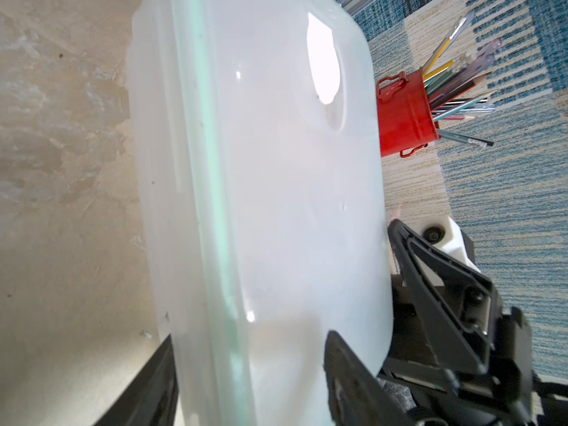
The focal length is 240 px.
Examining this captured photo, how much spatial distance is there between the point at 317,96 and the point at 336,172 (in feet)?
0.12

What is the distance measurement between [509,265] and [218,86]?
54.6 centimetres

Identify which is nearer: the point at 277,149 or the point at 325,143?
the point at 277,149

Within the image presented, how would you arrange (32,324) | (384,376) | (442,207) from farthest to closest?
(442,207), (384,376), (32,324)

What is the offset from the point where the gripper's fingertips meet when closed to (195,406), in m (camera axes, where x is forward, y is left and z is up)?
(-0.016, 0.018, -0.014)

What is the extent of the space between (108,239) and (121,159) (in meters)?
0.04

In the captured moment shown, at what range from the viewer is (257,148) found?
0.09 meters

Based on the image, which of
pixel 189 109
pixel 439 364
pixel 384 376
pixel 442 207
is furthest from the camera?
pixel 442 207

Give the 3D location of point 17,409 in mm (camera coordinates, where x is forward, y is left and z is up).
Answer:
(80, 101, -71)

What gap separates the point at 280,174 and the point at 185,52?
1.92 inches

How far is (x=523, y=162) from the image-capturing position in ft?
1.38

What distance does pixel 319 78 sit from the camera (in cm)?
11.9

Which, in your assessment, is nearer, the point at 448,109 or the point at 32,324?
the point at 32,324

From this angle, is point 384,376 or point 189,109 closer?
point 189,109

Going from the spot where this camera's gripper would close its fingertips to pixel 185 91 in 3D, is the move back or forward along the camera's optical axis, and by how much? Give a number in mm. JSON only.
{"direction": "back", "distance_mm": 32}

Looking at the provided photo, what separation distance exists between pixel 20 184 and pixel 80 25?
89 mm

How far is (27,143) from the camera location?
0.09m

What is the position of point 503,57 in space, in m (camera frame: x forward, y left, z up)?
(0.414, -0.339, 0.229)

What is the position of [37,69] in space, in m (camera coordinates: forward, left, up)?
(0.099, 0.119, 0.065)

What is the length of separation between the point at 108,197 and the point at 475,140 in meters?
0.40

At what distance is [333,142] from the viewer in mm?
127

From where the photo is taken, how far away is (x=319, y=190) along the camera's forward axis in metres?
0.11

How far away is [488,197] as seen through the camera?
44.7 cm

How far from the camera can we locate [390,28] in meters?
0.49

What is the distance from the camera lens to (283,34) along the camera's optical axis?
0.10m

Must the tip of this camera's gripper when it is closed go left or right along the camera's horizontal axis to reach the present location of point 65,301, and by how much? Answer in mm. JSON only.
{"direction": "left", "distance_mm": 86}

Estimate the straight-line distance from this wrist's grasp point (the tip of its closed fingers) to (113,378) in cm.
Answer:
7.4
